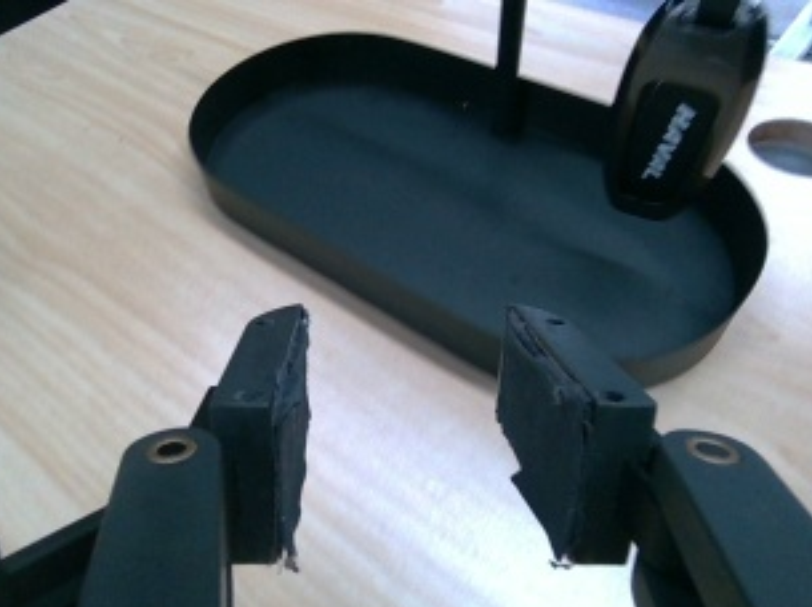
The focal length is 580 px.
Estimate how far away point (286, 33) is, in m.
0.430
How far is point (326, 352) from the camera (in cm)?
25.7
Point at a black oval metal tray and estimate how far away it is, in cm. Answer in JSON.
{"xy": [453, 216], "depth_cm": 29.8}
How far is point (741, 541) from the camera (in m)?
0.054
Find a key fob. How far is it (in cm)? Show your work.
Position in the image: (688, 86)
Edges: (624, 80), (737, 126)
Size in the image = sqrt((737 - 624)^2 + (126 - 80)^2) = 122 px
Real size ≈ 3.9 cm
Distance from the camera = focal length * real size / size in the image = 580 * 3.9 / 122 = 18.5 cm
